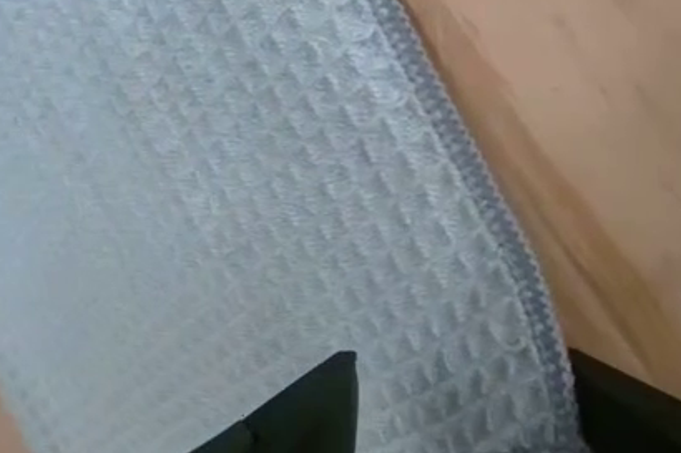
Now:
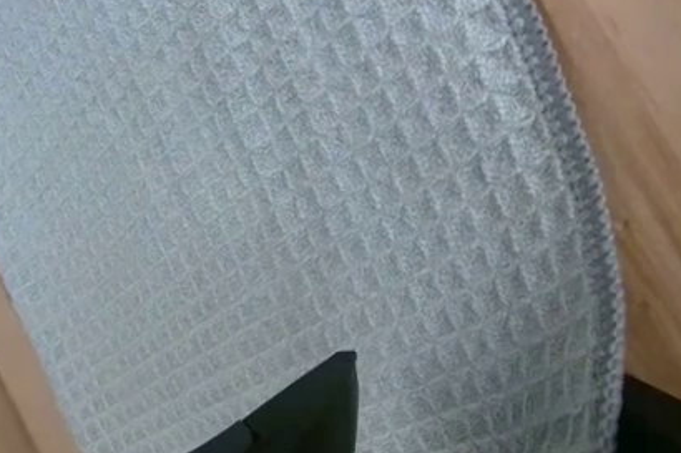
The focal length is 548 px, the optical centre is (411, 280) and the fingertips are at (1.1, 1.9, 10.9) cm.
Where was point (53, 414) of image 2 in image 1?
[12, 431]
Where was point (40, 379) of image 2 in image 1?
out of view
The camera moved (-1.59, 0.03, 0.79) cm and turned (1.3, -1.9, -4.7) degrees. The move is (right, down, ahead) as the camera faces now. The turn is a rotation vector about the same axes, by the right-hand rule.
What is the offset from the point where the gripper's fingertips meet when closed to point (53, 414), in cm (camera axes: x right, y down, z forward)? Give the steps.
In image 1: (12, 431)
Lens distortion: small
Without the rotation = (12, 431) rotated by (-1.3, 1.9, 4.7) degrees = (26, 409)
Disparity in x = 26 − 53 = -27 px
Pixels from centre = 26 − 411 = -385 px
Depth = (focal length × move right − pixels from centre × move ahead) / disparity = (548 × (-1.59) − (-385) × 0.79) / (-27) = (-871.32 − (-304.15)) / (-27) = -567.17 / (-27) = 21.0 cm
Right of the camera ≈ -13.9 cm
Down from the camera ≈ 5.2 cm
From the fingertips = (right, down, depth) − fingertips = (-13.9, 5.2, 21.0) − (1.1, 1.9, 10.9) = (-15.0, 3.3, 10.1) cm
If I closed now, would that point be between the fingertips? no
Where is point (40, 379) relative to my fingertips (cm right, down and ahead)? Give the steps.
In image 1: out of view, so can't triangulate
Estimated depth ≈ 22.0 cm
Right of the camera ≈ -15.1 cm
Down from the camera ≈ 4.0 cm
From the fingertips = (right, down, depth) − fingertips = (-15.1, 4.0, 22.0) − (1.1, 1.9, 10.9) = (-16.2, 2.1, 11.1) cm
If I closed now, would that point be between the fingertips? no
